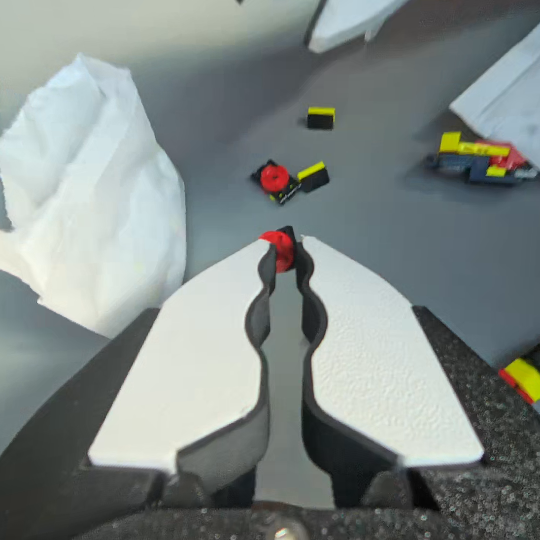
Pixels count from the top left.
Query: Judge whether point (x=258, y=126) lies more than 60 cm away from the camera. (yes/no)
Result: no
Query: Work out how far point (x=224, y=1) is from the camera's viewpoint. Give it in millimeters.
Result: around 319 mm
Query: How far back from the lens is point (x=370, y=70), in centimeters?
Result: around 25.8 cm
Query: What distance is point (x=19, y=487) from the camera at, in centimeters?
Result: around 6.2 cm
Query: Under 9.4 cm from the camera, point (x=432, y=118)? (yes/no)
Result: no
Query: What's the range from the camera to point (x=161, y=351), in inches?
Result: around 3.3 in
